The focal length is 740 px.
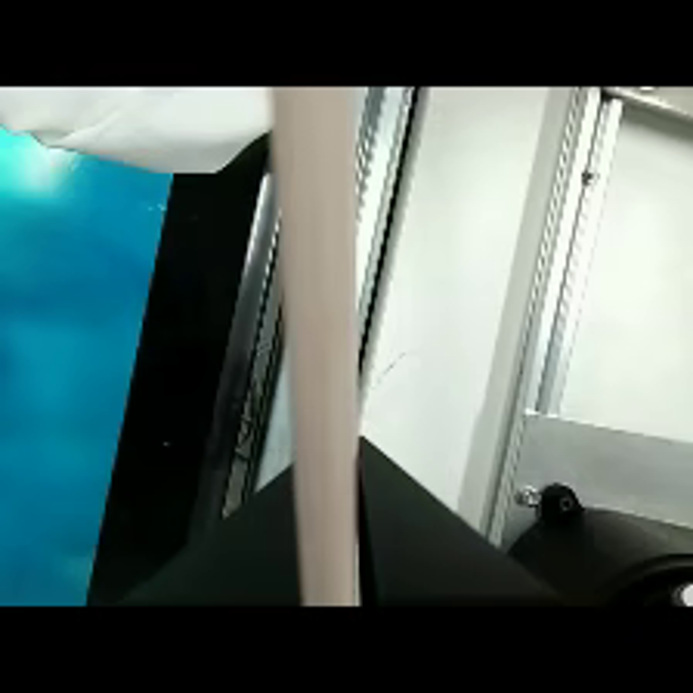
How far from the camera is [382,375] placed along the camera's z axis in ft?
1.19

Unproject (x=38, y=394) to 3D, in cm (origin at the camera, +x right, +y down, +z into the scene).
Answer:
(-13.1, 1.7, 34.1)

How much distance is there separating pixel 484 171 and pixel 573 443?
14.0 cm

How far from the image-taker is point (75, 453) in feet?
1.13

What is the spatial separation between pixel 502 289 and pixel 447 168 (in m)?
0.07

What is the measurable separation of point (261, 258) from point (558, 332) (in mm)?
150

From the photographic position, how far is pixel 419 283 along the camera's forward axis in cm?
36.3

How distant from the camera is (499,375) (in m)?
0.37

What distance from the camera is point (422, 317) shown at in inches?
14.33

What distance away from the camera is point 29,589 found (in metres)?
0.34

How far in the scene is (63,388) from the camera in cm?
34.2

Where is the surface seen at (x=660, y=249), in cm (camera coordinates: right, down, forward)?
(17.3, -5.6, 38.3)

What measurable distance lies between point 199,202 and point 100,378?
9.4 cm

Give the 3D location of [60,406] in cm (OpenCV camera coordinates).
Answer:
(-12.1, 2.3, 34.2)

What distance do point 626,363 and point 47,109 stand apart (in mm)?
297

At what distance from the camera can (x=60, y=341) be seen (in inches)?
13.41

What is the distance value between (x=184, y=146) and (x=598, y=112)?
201 millimetres

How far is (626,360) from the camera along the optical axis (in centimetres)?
38.2
